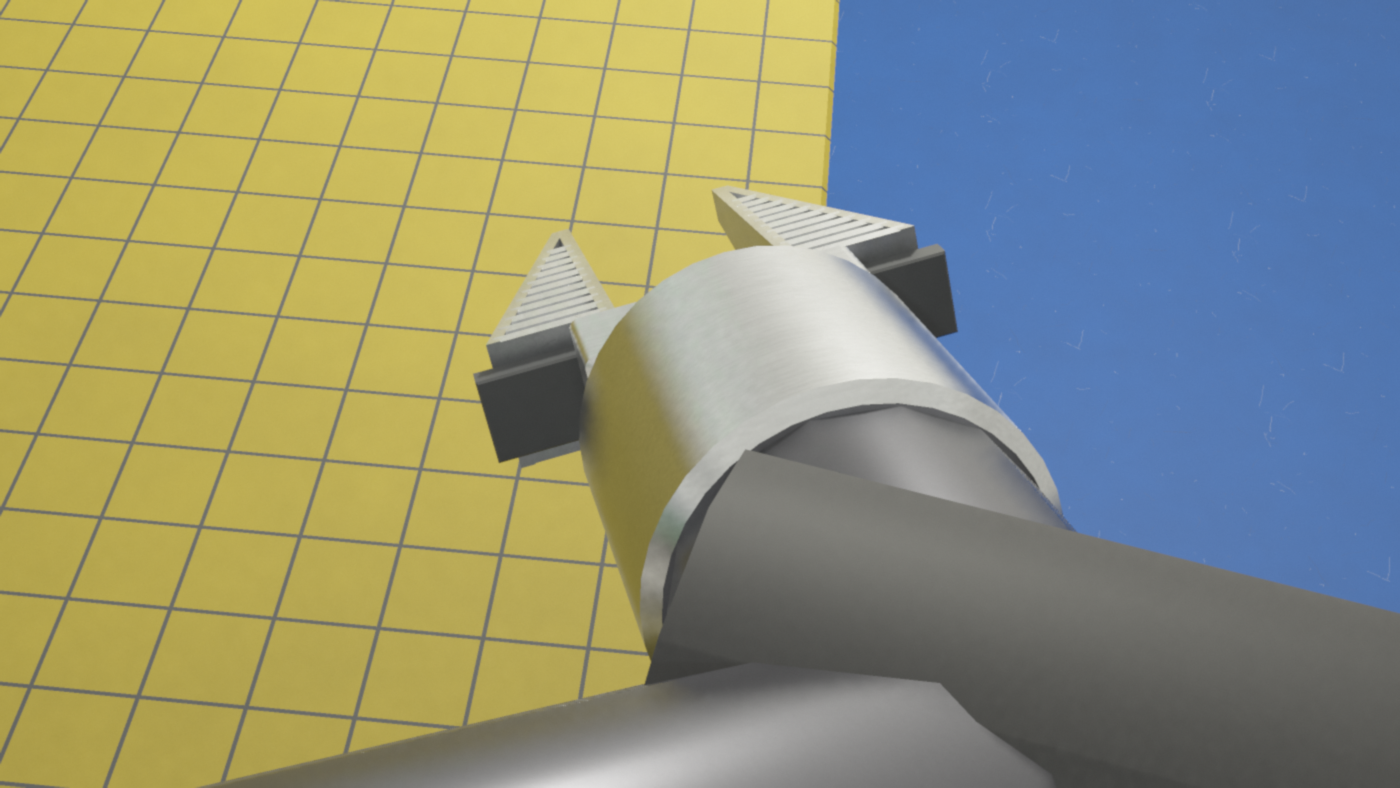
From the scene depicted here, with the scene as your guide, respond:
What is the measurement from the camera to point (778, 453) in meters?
0.269

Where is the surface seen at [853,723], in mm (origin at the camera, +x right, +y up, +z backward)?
(16, -34, -180)

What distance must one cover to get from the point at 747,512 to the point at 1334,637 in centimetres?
6.8

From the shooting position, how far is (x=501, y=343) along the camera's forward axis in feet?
1.229

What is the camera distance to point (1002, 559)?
0.207 meters

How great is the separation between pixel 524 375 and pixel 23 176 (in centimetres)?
30.2

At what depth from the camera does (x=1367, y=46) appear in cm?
190.9

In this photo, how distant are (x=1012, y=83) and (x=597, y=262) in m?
1.345

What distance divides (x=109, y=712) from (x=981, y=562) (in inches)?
12.42

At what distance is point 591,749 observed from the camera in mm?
166

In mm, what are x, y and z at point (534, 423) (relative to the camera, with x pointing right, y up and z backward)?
(-35, -6, -377)

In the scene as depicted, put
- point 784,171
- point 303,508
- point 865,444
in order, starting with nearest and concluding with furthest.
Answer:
point 865,444
point 303,508
point 784,171

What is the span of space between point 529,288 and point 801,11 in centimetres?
30.3

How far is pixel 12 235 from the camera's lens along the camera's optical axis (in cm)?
57.6

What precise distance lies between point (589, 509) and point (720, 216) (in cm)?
9.7

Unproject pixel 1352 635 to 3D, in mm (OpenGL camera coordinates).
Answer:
(75, -28, -203)

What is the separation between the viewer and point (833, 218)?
40.8 centimetres

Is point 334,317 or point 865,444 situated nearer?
point 865,444

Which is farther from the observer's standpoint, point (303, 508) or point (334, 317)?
point (334, 317)

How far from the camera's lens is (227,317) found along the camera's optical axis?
55.3 centimetres

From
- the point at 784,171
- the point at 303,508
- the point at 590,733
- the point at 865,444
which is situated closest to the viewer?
the point at 590,733

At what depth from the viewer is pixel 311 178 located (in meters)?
0.600
